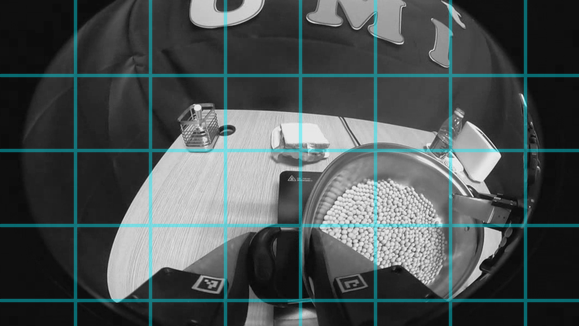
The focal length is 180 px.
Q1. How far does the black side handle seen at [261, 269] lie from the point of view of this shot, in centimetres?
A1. 9.4 cm.

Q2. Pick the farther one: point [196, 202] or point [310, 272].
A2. Point [196, 202].

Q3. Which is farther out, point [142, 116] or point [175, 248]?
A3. Point [142, 116].

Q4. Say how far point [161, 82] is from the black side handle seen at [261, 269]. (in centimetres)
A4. 70.1 cm.

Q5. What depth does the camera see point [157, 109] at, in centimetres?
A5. 47.8 cm.

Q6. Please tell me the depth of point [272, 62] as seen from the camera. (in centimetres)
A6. 46.0 cm.

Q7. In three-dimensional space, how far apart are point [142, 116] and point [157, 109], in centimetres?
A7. 6.9 cm.

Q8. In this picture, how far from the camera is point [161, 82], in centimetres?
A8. 43.8 cm.

